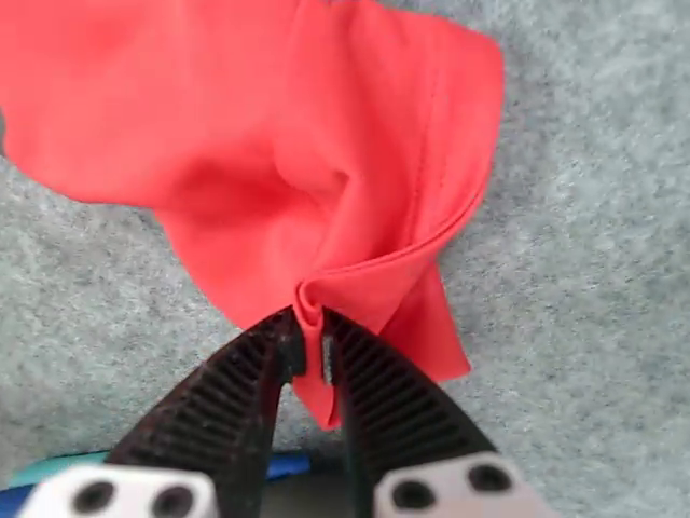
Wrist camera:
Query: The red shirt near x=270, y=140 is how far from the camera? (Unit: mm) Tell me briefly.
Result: Roughly 137 millimeters from the viewpoint.
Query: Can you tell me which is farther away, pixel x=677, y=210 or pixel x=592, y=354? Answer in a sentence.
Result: Pixel x=592, y=354, it's more distant.
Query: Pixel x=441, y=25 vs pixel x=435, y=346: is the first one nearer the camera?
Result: yes
